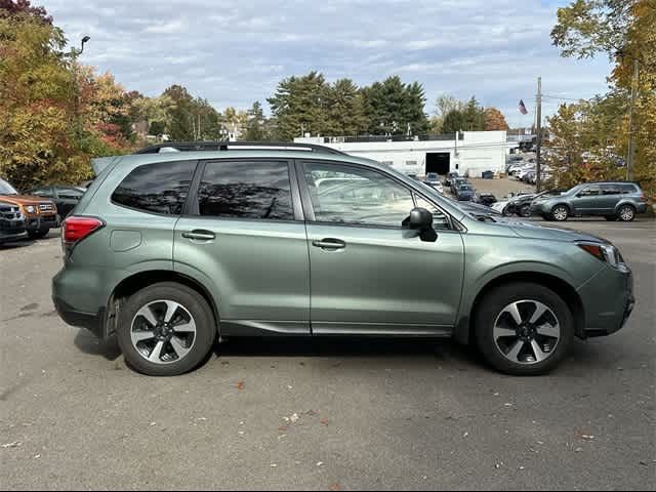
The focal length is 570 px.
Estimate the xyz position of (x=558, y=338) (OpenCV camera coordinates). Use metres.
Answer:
(1.84, 0.74, 4.56)

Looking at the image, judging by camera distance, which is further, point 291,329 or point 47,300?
point 47,300

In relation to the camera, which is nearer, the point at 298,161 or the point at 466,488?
the point at 466,488

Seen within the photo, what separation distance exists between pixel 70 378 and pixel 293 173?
249cm

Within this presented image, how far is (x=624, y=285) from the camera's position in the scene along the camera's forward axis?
183 inches

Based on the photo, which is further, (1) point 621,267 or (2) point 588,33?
(2) point 588,33

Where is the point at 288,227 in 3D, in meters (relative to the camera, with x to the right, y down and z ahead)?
(-0.31, -0.15, 4.53)

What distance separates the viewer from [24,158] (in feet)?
82.7

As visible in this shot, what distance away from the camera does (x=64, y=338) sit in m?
5.86

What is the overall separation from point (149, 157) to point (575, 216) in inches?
943

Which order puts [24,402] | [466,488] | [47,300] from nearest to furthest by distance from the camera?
[466,488]
[24,402]
[47,300]

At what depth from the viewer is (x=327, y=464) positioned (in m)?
3.24

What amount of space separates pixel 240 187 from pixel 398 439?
2352mm

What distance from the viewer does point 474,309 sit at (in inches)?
182

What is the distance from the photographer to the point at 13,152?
82.9ft

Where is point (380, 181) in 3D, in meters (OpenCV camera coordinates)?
(0.43, -0.52, 4.63)

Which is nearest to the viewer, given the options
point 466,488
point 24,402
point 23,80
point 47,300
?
point 466,488

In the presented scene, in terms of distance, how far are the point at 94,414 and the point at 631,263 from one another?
960 centimetres

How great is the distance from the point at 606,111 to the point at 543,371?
35.6 m

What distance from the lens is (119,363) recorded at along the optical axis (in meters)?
5.02

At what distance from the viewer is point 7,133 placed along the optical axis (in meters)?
24.9

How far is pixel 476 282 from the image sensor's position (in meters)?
4.49

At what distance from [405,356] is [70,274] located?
2935 mm
